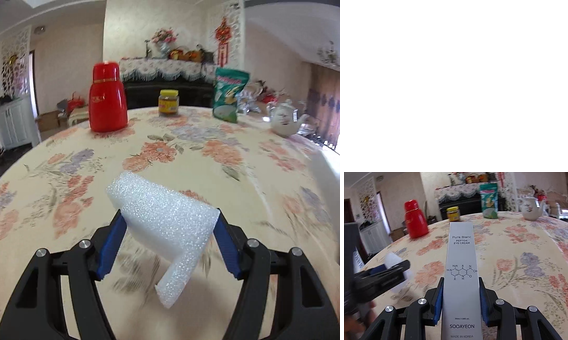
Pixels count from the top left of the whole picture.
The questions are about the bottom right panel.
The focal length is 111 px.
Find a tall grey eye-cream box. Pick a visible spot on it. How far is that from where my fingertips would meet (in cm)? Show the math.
Where the fingertips would meet: at (462, 284), depth ≈ 12.9 cm
Tall grey eye-cream box: at (462, 279), depth ≈ 10.6 cm
Forward = object depth - fingertip depth = 10.6 - 12.9 = -2.3 cm
Right of the fingertips ≈ 0.0 cm
Down from the fingertips ≈ -1.2 cm
Total distance = sqrt(forward^2 + right^2 + down^2) = sqrt((-2.3)^2 + 0.0^2 + (-1.2)^2) = 2.6 cm
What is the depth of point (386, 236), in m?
2.76
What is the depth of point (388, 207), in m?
3.27
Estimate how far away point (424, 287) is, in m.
0.26
